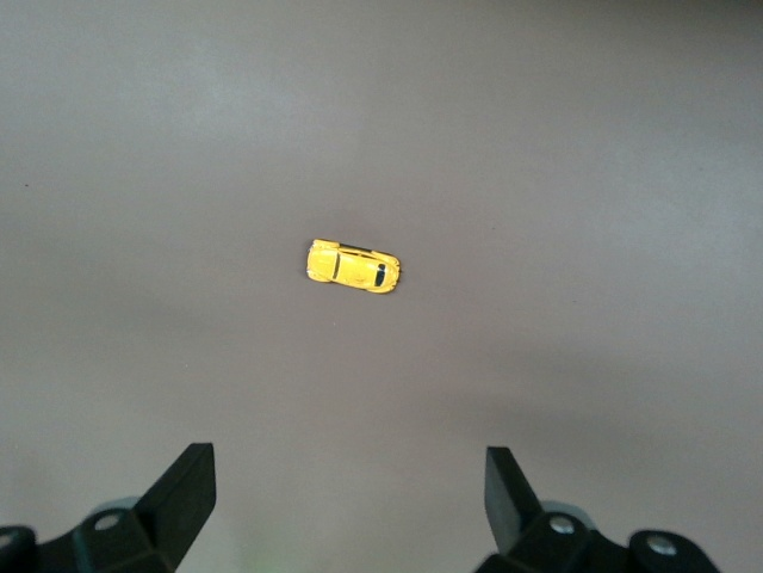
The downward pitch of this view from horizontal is 80°.
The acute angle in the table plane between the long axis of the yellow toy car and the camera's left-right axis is 11°.
